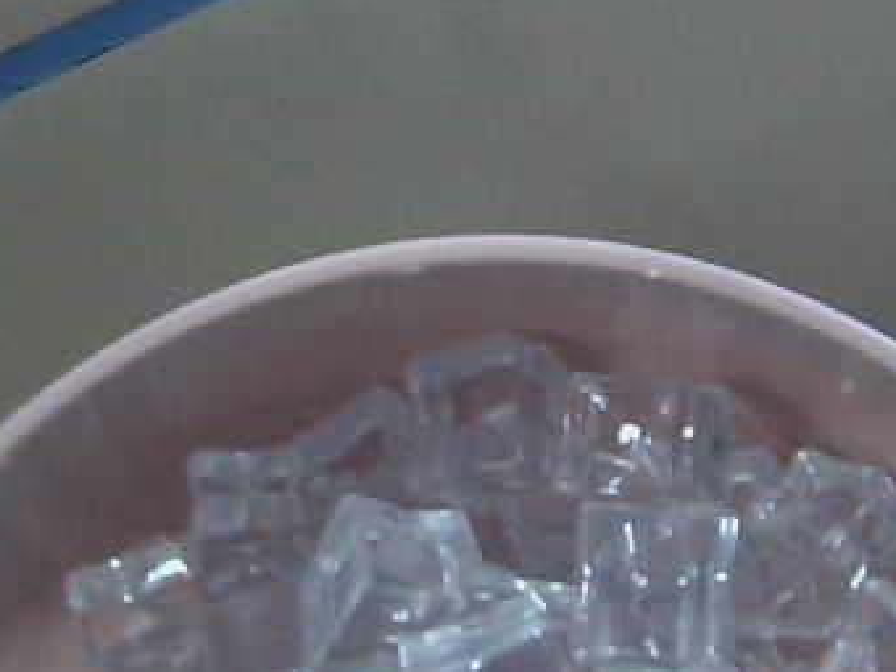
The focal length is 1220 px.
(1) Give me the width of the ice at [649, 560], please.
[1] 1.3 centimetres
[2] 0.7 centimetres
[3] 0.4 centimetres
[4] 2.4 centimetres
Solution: 4
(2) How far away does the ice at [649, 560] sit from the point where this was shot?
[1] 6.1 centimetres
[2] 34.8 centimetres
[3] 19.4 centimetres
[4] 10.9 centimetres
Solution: 3
